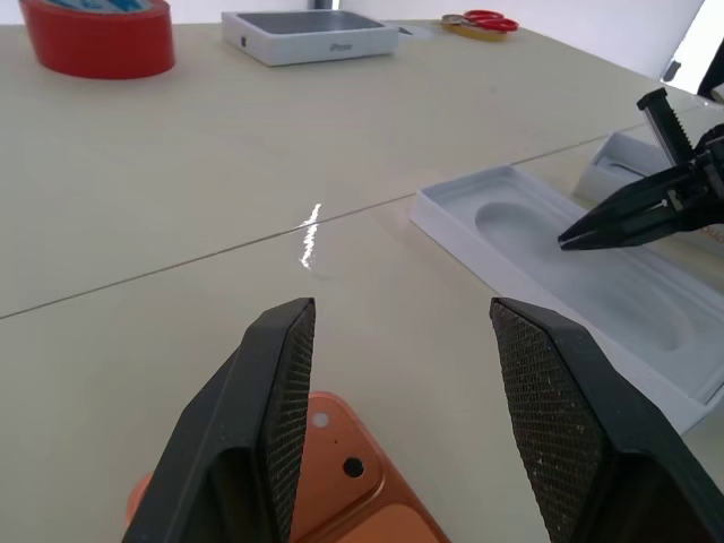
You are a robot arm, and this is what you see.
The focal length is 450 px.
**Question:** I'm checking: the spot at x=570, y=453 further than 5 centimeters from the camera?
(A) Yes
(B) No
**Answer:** (A) Yes

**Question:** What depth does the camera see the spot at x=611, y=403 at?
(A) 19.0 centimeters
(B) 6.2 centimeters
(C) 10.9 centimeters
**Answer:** (B) 6.2 centimeters

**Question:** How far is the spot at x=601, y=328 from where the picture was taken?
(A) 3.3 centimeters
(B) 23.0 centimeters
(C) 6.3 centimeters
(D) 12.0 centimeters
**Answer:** (B) 23.0 centimeters

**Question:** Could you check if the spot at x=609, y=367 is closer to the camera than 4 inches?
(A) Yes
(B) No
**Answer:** (A) Yes

